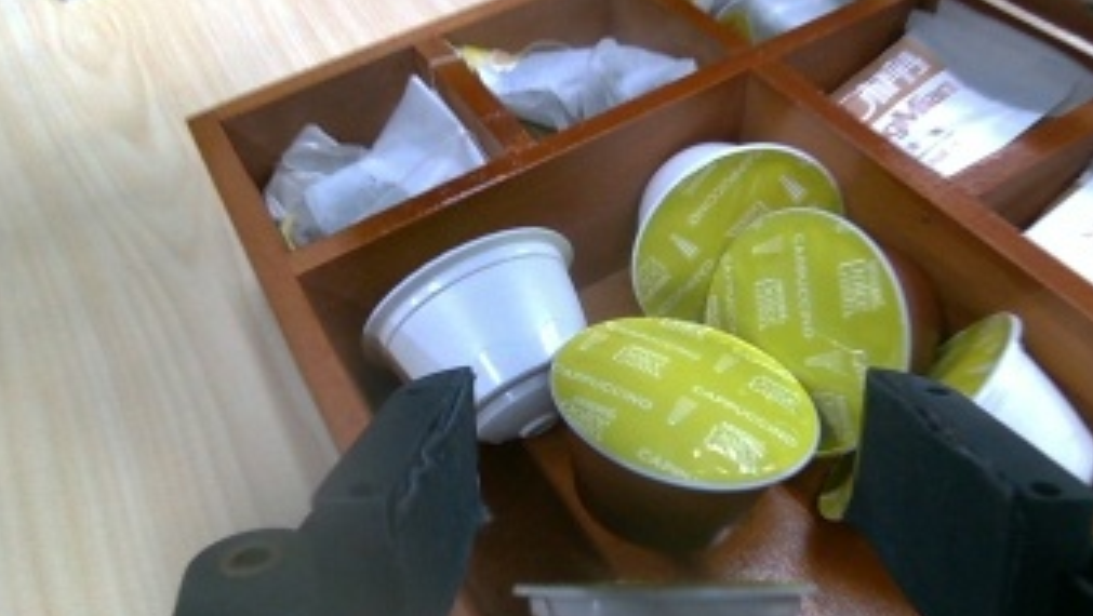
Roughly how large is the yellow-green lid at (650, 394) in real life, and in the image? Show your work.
Physical span ≈ 5.2 cm
Opposite edges: (551, 370), (815, 436)
Span in pixels = √((815 - 551)² + (436 - 370)²) = 272 px
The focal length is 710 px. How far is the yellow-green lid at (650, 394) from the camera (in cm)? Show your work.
Depth = focal length × physical span / span in pixels = 710 × 5.2 / 272 = 13.6 cm
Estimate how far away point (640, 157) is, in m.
0.17
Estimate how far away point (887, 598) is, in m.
0.15
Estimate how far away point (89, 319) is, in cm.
20.6
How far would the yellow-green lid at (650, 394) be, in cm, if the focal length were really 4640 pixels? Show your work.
Depth = focal length × physical span / span in pixels = 4640 × 5.2 / 272 = 88.7 cm
